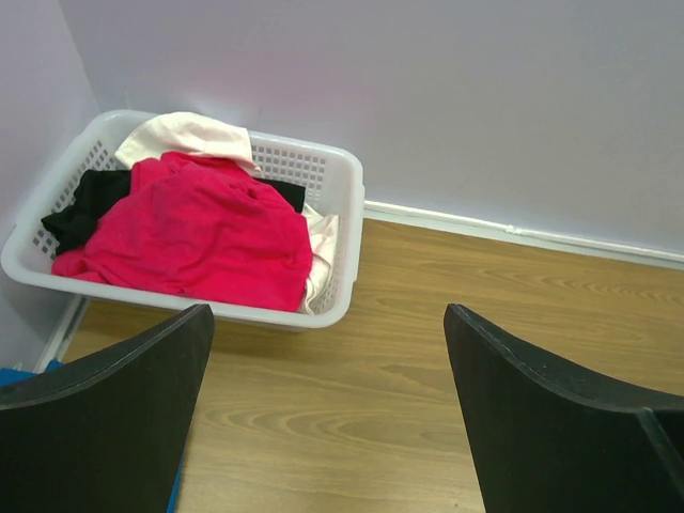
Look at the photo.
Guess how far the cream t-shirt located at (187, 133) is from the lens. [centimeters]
54.1 cm
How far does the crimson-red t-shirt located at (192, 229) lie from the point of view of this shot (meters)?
0.430 m
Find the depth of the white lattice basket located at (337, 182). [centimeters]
57.2 cm
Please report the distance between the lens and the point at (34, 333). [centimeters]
46.3 cm
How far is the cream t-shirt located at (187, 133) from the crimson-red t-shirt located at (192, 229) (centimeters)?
18.0 cm
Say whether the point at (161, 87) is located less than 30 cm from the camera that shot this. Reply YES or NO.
NO
